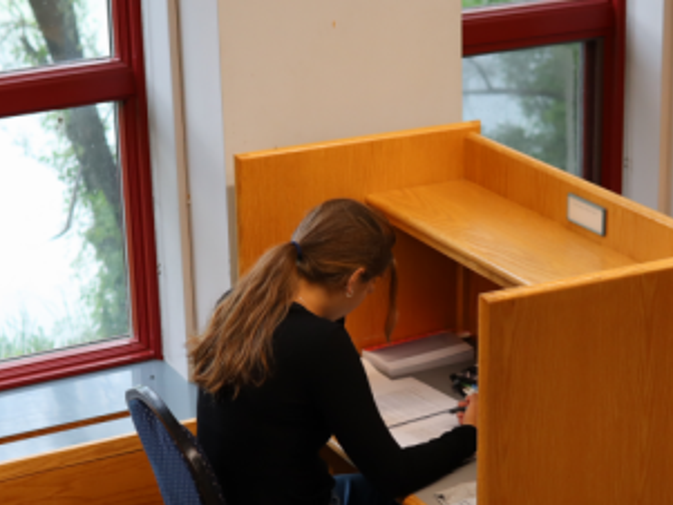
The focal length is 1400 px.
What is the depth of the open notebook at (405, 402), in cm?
264.1
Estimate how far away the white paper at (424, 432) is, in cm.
253.9
